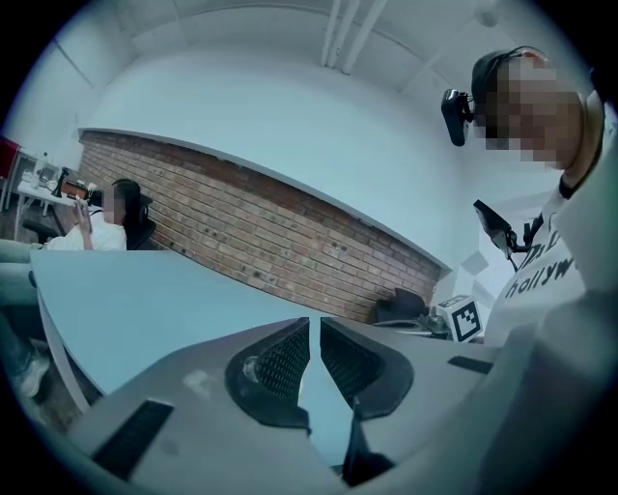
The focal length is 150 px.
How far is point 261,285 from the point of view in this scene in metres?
0.864

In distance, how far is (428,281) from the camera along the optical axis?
114.2cm

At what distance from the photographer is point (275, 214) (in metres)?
0.891

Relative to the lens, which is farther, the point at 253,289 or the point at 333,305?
the point at 333,305

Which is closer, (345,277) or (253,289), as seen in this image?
(253,289)

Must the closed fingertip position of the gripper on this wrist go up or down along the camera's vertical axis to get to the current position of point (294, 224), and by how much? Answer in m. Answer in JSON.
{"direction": "up", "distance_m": 0.199}

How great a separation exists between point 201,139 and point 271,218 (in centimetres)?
70.5

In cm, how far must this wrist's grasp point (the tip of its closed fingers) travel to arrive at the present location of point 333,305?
91.9

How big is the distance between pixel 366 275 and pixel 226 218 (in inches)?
40.18

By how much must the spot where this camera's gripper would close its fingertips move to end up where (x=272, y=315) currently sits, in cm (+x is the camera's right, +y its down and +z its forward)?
(-18.5, 25.2, 49.6)

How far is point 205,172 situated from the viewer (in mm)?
793

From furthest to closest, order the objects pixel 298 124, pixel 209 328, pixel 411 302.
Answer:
1. pixel 411 302
2. pixel 298 124
3. pixel 209 328

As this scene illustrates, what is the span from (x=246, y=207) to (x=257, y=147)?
0.371m

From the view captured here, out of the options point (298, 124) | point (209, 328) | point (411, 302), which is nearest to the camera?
point (209, 328)

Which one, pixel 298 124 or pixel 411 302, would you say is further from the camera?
pixel 411 302

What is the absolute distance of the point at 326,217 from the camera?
0.957 m

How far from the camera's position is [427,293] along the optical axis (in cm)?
113.9

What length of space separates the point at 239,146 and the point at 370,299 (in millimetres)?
1342

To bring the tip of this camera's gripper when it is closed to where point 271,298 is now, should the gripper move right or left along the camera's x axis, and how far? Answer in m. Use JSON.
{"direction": "left", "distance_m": 0.246}

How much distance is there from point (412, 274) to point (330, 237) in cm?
81.0

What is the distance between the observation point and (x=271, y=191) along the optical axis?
886mm

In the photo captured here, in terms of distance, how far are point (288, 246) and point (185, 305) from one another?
2.056 ft

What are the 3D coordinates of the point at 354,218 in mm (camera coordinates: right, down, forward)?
(300, -202, 997)

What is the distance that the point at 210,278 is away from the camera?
67.6 cm

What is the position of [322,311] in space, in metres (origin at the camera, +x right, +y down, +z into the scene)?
(0.065, 0.433, 0.934)

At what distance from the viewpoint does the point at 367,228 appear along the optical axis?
101.7 cm

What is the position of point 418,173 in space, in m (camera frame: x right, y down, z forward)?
(0.869, -0.607, 0.965)
